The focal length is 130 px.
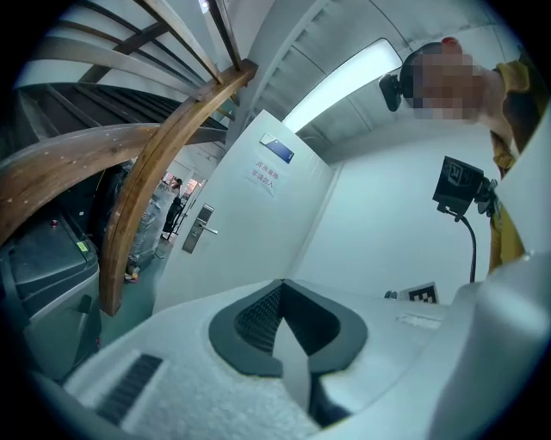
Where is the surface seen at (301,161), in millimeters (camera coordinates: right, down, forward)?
(210, -498, 1046)

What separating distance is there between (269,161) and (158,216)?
130.5 cm

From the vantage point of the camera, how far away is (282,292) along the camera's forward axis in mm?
96

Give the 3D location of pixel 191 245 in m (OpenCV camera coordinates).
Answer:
(-0.550, 0.169, 0.741)

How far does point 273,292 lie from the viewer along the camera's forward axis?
0.089 meters

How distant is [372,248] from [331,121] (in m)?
1.413

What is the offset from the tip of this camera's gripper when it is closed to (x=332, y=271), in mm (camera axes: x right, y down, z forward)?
(352, 285, 663)

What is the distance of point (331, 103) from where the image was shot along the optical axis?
764 mm

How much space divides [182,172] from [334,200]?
5.690 metres

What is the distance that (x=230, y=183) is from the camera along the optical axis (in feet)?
2.702

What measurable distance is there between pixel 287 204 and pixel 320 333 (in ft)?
3.185

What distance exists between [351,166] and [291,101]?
1.037m

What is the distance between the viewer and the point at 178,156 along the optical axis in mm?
4088

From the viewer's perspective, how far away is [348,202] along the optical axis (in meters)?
0.929

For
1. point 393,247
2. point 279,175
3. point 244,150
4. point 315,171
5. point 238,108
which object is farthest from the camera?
point 238,108

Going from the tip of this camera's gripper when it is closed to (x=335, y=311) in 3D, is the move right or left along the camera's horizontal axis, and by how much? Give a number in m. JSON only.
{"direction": "right", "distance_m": 0.024}

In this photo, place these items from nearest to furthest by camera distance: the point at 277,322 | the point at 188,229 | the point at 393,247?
the point at 277,322, the point at 393,247, the point at 188,229

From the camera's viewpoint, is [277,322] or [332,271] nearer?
[277,322]

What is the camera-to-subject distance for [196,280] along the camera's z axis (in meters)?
0.759

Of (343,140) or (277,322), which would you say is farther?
(343,140)

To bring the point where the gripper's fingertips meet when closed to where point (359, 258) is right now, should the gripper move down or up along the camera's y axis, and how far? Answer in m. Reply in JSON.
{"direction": "down", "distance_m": 0.178}

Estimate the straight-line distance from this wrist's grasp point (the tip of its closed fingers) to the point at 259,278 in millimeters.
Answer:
948

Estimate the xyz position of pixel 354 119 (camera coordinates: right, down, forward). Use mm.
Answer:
(805, -1050, 1039)

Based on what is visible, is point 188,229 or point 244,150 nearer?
point 188,229

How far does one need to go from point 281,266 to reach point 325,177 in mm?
903

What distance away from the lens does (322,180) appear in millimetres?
1152

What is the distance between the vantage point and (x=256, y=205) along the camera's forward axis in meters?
0.913
